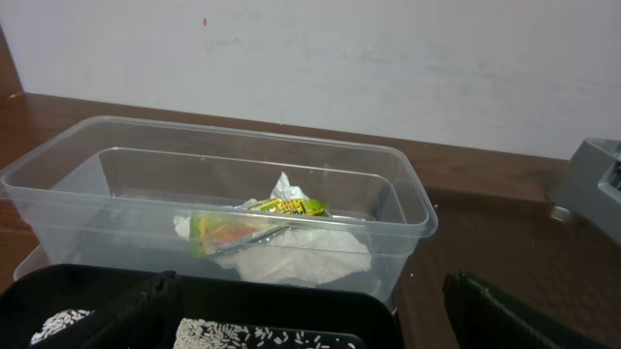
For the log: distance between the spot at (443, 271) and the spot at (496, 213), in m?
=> ~0.168 m
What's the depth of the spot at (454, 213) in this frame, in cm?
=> ~42.8 cm
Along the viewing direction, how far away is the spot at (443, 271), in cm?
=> ~33.3 cm
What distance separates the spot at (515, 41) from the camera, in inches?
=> ~20.9 in
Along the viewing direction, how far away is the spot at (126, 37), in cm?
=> ~55.0 cm
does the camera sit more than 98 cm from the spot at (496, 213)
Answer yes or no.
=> no
